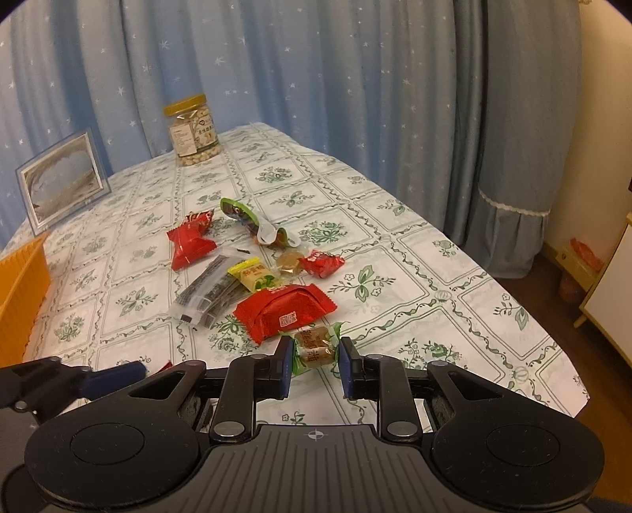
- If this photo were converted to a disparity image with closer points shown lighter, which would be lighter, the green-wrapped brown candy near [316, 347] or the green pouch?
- the green-wrapped brown candy
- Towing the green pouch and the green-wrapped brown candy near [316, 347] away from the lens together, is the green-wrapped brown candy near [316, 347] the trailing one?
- yes
